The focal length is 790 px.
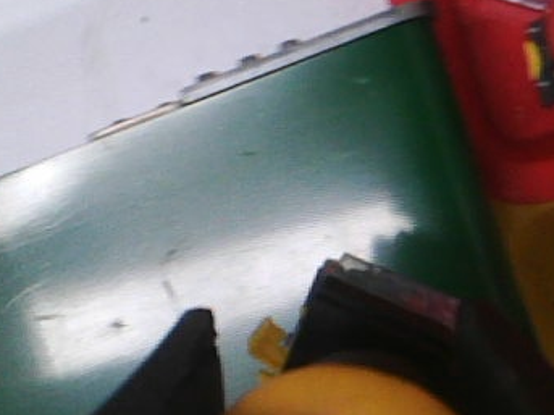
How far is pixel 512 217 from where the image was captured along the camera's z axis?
0.280m

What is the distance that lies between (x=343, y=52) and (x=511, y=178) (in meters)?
0.073

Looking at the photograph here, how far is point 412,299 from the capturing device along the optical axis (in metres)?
0.115

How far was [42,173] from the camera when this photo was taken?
254mm

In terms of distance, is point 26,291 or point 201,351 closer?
point 201,351

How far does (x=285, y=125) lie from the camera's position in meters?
0.235

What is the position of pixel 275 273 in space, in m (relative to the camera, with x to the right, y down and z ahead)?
(0.000, 0.020, 0.237)

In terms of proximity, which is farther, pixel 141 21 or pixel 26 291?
pixel 141 21

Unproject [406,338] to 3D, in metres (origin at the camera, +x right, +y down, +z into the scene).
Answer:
(0.018, 0.019, 0.113)

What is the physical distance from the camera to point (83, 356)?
0.251 meters

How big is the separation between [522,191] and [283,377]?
180 mm

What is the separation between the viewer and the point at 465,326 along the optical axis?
0.105 m

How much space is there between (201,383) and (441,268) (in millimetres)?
139

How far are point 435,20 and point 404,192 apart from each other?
0.053m

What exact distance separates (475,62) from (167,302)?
0.141 meters

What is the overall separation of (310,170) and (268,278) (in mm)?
34

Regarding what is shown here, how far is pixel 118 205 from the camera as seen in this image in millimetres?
248

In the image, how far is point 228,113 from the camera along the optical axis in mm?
239

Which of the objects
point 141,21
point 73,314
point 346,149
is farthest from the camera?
point 141,21

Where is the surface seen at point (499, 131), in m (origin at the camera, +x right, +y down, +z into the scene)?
(0.081, -0.028, 0.283)

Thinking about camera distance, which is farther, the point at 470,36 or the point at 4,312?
the point at 470,36

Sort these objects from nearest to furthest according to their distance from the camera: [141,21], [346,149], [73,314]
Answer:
1. [346,149]
2. [73,314]
3. [141,21]

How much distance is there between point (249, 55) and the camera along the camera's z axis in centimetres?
31.2
